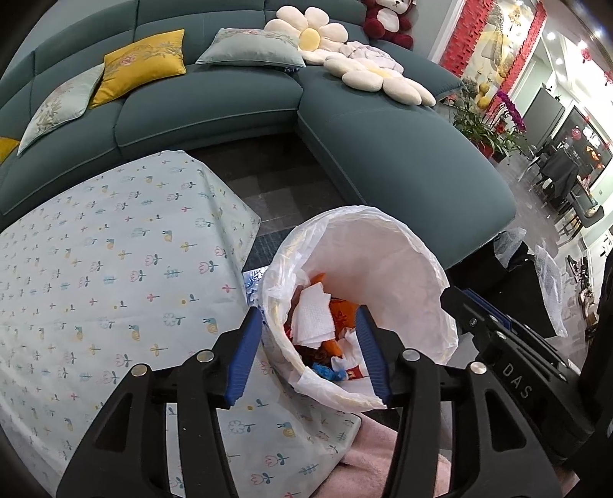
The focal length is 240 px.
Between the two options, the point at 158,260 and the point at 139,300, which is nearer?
the point at 139,300

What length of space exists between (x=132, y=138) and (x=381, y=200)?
0.800 metres

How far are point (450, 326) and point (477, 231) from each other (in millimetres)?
436

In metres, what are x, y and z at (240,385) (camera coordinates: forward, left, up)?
(0.075, 0.025, -0.051)

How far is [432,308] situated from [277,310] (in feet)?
0.749

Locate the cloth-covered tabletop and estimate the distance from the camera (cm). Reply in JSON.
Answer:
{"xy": [114, 267], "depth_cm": 23.6}

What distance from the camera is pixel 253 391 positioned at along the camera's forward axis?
0.673 feet

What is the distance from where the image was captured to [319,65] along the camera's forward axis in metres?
0.920

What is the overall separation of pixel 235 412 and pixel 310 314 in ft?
0.653

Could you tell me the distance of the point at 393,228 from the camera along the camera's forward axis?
330 mm

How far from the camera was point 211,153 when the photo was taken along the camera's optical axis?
3.311ft

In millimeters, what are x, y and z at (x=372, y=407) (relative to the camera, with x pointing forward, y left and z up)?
(192, -66, -159)

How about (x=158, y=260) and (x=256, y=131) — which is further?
(x=256, y=131)

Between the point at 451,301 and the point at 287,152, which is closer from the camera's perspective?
the point at 451,301

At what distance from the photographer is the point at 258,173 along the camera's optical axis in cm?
99.8

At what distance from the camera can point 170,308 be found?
23.2 centimetres

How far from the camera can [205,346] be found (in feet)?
0.722

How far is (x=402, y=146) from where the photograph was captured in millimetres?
581
